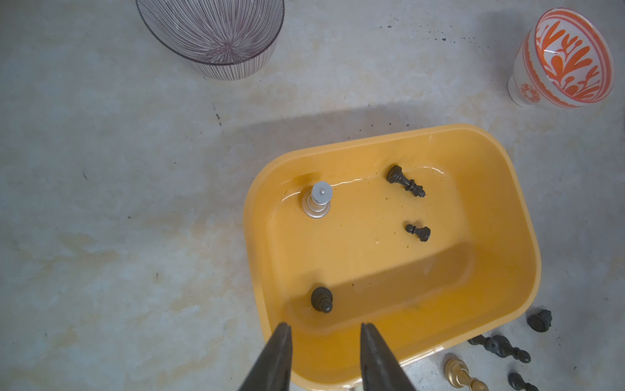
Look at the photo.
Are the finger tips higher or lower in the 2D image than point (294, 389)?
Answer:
In the 2D image, the finger tips appear higher than point (294, 389).
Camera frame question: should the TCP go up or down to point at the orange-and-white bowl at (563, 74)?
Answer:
Looks like up.
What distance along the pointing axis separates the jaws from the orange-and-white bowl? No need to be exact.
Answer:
Looks like 26 cm.
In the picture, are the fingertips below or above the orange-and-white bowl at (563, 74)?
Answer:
The fingertips appear below the orange-and-white bowl at (563, 74) in the picture.
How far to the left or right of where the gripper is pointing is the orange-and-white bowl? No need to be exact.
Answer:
That's 32 cm to the right.
